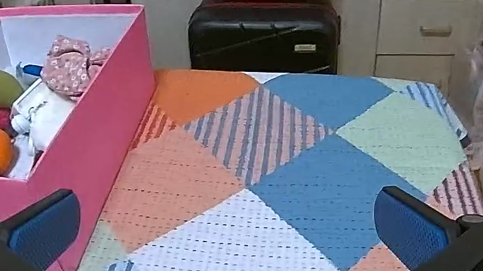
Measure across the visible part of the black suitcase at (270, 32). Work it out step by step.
Real span ≈ 35.2 cm
Edge pixels: (188, 30), (339, 34)
Span in the image = √((339 - 188)² + (34 - 30)²) = 151 px
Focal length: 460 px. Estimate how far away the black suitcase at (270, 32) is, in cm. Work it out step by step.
Depth = focal length · real span / span in the image = 460 · 35.2 / 151 = 107.2 cm
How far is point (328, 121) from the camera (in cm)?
48.5
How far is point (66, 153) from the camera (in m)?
0.319
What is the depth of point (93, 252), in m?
0.350
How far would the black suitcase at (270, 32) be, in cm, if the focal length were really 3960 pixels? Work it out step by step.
Depth = focal length · real span / span in the image = 3960 · 35.2 / 151 = 923.1 cm
